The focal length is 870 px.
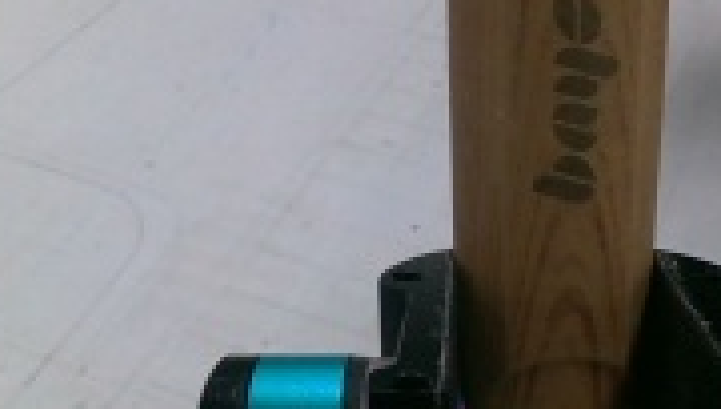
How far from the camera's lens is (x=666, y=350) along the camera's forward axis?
8.1cm

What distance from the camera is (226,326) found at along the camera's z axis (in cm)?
26.6

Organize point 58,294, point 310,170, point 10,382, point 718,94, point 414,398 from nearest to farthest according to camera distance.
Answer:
point 414,398 < point 10,382 < point 58,294 < point 310,170 < point 718,94

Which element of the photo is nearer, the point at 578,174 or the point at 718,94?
the point at 578,174

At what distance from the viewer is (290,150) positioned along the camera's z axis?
1.073 feet

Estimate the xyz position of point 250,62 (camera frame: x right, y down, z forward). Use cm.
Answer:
(-4.3, -5.7, 37.0)

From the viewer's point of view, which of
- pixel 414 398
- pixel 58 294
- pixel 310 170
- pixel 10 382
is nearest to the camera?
pixel 414 398

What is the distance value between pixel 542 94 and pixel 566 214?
1.2 centimetres

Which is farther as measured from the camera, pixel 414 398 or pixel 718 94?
pixel 718 94

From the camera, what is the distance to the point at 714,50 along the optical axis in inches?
14.67

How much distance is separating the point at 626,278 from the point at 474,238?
0.051 ft

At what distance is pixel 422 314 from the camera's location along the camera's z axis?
0.264 feet

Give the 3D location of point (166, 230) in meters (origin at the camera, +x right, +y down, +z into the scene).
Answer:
(-0.063, 0.009, 0.298)

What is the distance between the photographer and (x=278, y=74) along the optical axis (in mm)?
363

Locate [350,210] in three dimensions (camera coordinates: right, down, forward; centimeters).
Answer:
(-0.2, 0.3, 30.2)

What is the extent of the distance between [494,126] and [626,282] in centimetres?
2.0

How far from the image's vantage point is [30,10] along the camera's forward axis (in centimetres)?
40.2

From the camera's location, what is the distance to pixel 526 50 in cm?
8.4

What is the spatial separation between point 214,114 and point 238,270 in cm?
8.4

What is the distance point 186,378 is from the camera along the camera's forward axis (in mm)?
253

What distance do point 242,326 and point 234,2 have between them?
189mm

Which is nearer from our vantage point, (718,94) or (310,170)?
(310,170)

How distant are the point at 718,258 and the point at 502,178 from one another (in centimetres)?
22.2
